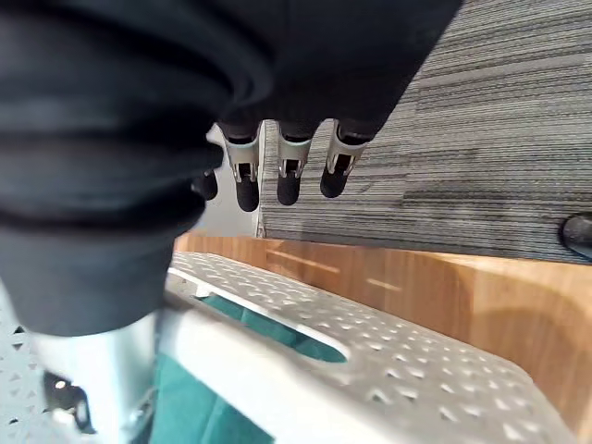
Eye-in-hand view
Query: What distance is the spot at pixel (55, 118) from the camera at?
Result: 1.4 inches
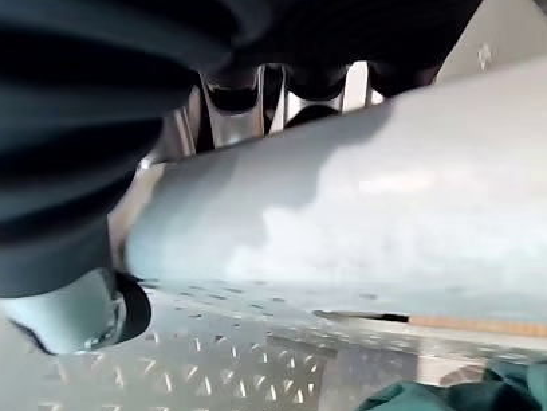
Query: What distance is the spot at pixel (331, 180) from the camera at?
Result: 2.5 inches
